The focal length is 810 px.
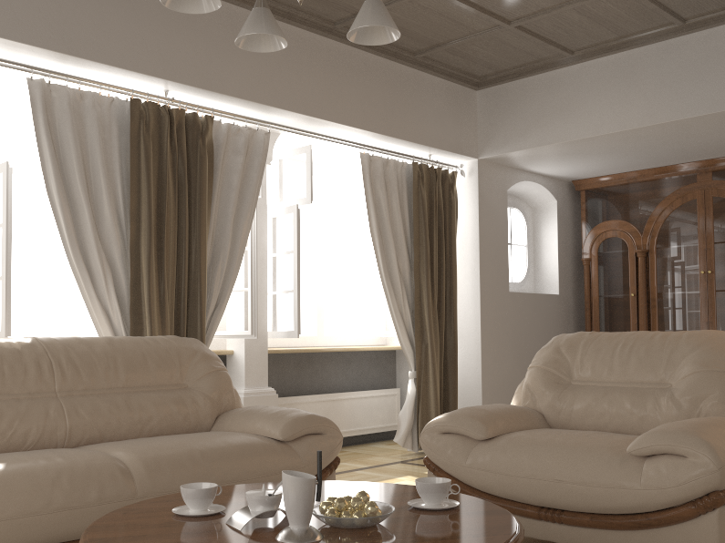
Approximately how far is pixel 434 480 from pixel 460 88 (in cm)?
458

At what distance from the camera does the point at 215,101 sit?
487 centimetres

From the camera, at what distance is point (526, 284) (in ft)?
24.3

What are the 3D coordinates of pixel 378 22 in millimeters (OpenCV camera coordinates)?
(48, -742, 2438)

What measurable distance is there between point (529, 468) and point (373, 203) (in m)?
3.03

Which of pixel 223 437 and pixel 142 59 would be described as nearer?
pixel 223 437

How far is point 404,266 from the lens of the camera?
6078 mm

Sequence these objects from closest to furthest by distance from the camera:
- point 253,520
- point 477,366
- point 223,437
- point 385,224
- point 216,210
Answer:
point 253,520 → point 223,437 → point 216,210 → point 385,224 → point 477,366

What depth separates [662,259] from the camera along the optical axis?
22.7 feet

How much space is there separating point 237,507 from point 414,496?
1.77 feet

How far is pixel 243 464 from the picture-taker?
3.15 m

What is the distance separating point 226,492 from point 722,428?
176cm

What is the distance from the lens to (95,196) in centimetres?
432

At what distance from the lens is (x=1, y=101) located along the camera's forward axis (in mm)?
4537

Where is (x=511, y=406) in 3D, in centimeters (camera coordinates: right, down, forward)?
(68, 62, 368)

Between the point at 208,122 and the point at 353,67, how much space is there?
1.26m

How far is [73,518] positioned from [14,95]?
116 inches

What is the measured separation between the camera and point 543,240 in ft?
24.5

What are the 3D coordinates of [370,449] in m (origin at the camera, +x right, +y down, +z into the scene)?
(0.06, 1.39, 6.28)

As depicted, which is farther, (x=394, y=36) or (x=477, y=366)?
(x=477, y=366)

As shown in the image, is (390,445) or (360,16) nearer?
(360,16)

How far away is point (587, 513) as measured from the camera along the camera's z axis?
302 centimetres

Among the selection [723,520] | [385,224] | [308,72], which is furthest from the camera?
[385,224]
